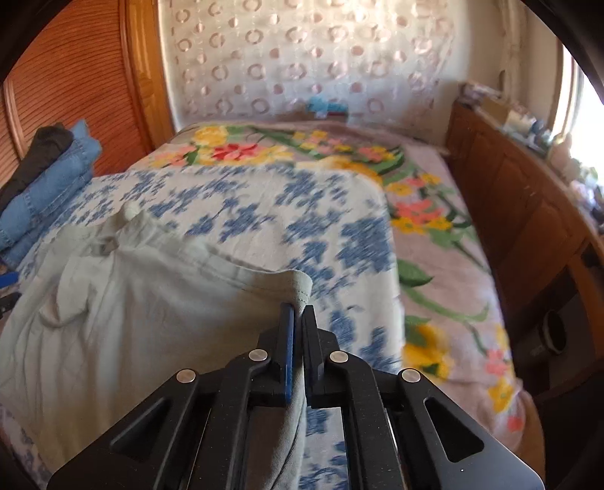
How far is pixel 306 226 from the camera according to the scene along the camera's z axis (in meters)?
0.20

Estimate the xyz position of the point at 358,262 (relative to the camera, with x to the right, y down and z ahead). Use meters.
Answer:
(0.048, 0.010, 0.174)

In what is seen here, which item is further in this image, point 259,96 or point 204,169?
point 259,96

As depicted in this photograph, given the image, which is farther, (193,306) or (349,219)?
(349,219)

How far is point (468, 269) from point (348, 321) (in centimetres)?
54.6

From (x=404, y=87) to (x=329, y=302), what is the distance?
6.156ft

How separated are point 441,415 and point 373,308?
0.10 m

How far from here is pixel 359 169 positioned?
830mm

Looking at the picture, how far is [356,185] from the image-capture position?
0.24 meters

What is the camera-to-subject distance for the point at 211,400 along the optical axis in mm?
61

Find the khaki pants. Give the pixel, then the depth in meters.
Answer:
(124, 301), 0.138 meters

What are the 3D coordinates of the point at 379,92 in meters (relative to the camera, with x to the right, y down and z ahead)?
(0.636, -1.202, 1.398)

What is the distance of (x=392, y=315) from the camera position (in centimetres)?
14.3

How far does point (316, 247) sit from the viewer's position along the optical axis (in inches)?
7.27

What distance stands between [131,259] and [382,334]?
200 millimetres

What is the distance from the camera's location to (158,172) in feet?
0.95

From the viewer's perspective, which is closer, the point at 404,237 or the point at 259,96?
the point at 404,237

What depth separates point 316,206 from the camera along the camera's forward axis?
0.22 m
